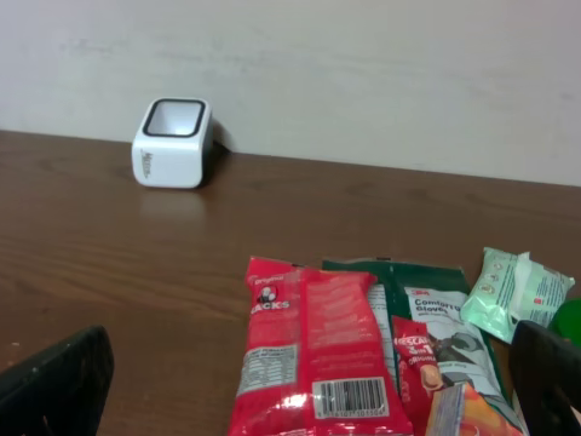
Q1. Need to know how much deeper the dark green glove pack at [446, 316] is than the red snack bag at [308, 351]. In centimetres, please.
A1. 6.1

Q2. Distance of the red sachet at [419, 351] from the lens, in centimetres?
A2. 27.4

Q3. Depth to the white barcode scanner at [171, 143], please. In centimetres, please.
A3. 49.2

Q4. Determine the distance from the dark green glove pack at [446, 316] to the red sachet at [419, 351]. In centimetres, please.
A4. 6.0

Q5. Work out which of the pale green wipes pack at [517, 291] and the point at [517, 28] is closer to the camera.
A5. pale green wipes pack at [517, 291]

